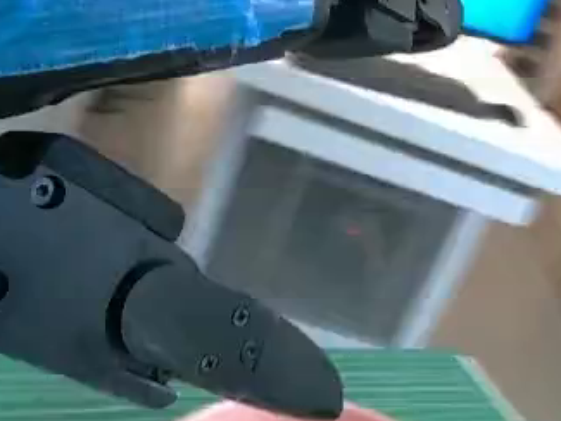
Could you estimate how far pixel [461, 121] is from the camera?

Around 117.1 cm

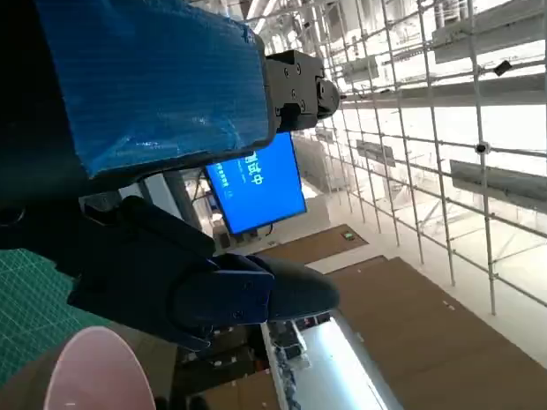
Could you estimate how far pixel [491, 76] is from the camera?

Around 247.0 cm

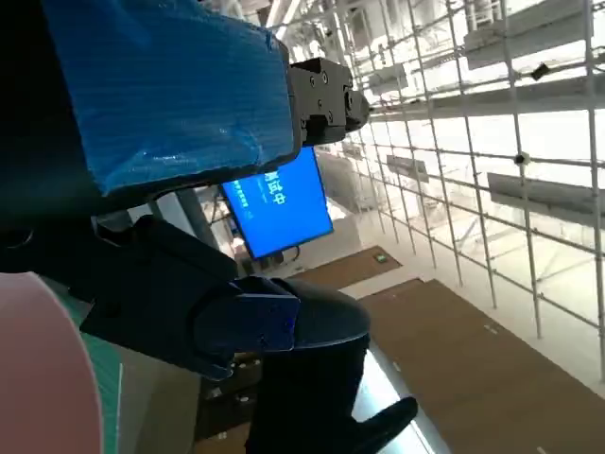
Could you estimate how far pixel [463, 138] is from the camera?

Around 335.1 cm

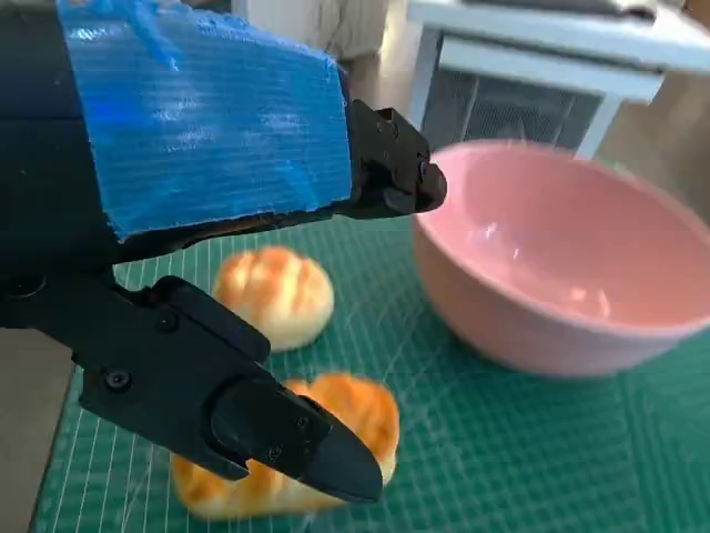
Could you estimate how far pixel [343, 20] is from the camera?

Around 203.6 cm

